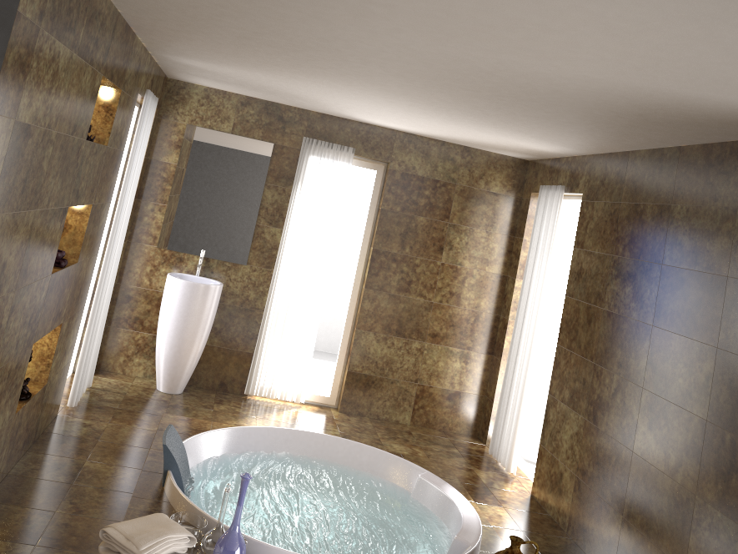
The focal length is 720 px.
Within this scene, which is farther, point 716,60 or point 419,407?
point 419,407

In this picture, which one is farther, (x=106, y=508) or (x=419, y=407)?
(x=419, y=407)

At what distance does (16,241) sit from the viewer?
3024mm

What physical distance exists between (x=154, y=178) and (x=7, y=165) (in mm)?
3500

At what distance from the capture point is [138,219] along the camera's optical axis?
6112 millimetres

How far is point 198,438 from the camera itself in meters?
4.62

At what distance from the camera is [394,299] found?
21.5 feet

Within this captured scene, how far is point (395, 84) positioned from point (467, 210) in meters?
2.57

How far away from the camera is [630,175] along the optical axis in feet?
15.8

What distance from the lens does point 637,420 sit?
4.42m

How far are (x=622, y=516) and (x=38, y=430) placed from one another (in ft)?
11.2

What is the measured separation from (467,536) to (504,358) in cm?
264

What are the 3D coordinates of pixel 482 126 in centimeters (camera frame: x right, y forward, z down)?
(82, 512, -107)

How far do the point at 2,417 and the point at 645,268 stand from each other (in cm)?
362

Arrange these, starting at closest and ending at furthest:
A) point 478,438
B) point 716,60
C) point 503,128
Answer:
point 716,60 → point 503,128 → point 478,438

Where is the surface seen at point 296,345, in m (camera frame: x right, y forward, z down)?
(-0.62, 6.42, 0.57)

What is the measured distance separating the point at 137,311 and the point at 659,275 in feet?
13.4

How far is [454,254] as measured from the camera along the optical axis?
6.60 meters

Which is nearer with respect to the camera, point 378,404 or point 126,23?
point 126,23

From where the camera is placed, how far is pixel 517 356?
612 cm

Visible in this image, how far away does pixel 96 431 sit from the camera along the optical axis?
193 inches

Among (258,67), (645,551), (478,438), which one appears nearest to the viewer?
(645,551)

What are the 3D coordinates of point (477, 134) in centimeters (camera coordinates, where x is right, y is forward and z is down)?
(86, 561, -111)
